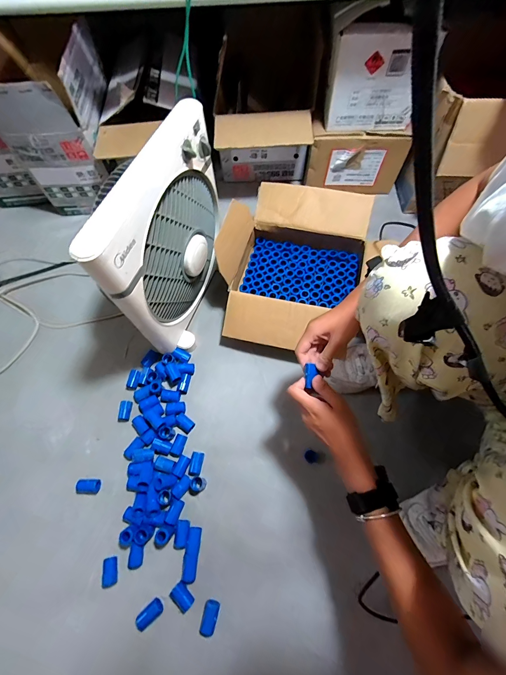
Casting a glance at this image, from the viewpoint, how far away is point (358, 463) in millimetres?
373

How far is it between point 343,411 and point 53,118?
0.84 meters

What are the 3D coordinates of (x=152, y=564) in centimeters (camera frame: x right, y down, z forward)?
(-18.1, 40.7, 52.5)

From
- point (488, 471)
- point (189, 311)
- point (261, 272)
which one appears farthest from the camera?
point (261, 272)

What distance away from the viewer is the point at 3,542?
545 mm

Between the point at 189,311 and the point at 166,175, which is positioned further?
the point at 189,311

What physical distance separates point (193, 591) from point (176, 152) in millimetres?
723

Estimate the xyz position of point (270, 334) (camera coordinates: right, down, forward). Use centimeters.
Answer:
(3.9, -0.7, 64.0)

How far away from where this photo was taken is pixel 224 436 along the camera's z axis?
0.60 m

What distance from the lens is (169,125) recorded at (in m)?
0.43

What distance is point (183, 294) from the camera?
0.60 m

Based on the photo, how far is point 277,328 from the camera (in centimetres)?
63.7

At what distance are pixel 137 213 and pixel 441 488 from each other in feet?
2.10

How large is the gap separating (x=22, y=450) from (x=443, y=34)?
1.17 meters

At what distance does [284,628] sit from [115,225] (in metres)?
0.69

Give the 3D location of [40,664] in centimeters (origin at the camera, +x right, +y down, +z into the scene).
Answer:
(-35.2, 54.0, 48.5)

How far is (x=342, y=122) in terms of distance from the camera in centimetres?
71.3

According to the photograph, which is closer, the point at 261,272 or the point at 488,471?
the point at 488,471

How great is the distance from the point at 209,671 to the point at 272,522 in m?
0.23

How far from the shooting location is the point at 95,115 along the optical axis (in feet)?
2.42

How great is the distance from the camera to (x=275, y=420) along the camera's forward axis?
2.017 ft

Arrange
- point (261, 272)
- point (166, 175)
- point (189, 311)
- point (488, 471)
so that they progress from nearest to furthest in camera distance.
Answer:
point (488, 471)
point (166, 175)
point (189, 311)
point (261, 272)

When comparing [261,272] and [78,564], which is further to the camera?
[261,272]
